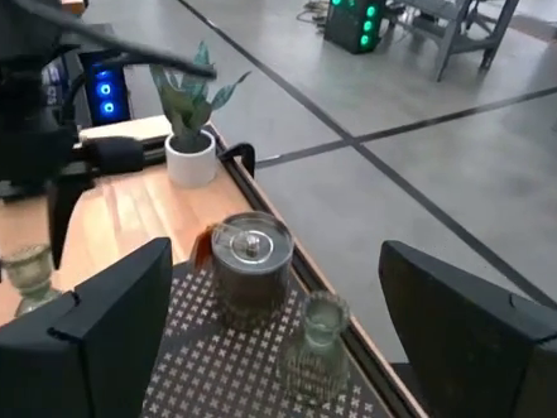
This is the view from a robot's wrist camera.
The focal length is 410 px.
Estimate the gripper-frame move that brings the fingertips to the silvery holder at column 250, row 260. Left: 0.3 centimeters, down: 13.2 centimeters, forward: 22.1 centimeters.
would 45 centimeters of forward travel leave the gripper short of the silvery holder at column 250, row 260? No.
